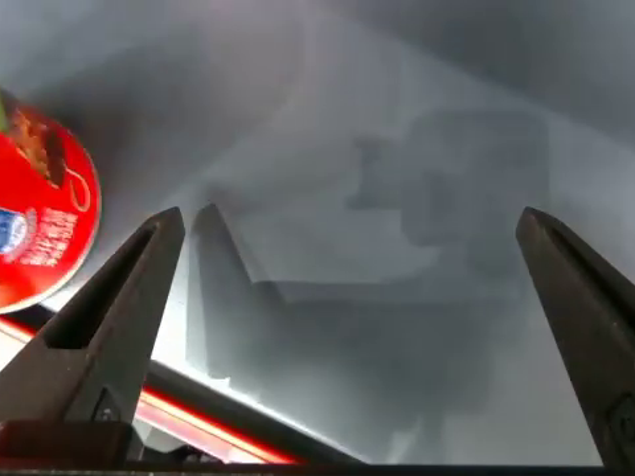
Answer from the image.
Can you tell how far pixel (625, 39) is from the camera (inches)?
6.5
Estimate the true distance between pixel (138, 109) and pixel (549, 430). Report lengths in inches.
6.8
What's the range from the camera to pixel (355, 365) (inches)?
5.5
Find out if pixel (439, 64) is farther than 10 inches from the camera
No
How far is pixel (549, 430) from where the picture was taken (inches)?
5.5
